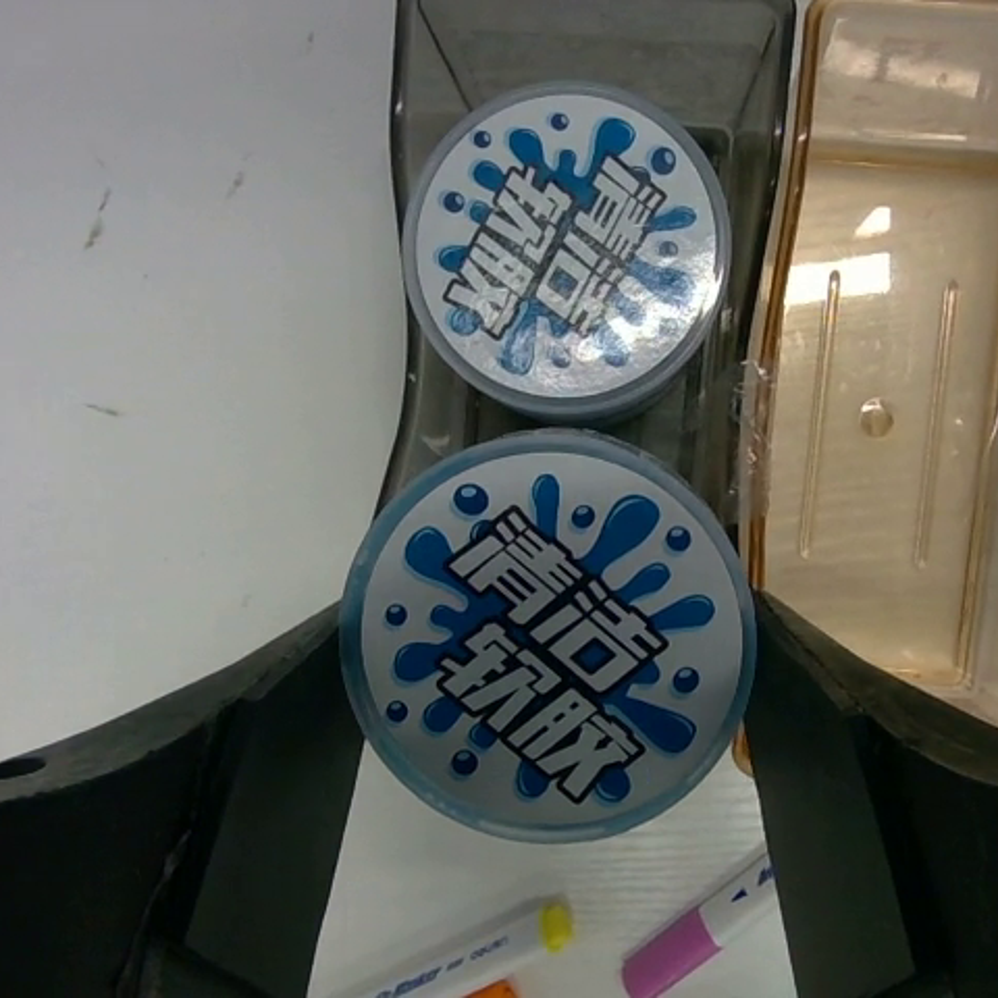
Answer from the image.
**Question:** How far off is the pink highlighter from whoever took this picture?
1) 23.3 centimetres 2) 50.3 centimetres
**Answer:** 1

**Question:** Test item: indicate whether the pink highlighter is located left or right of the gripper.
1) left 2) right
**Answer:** 2

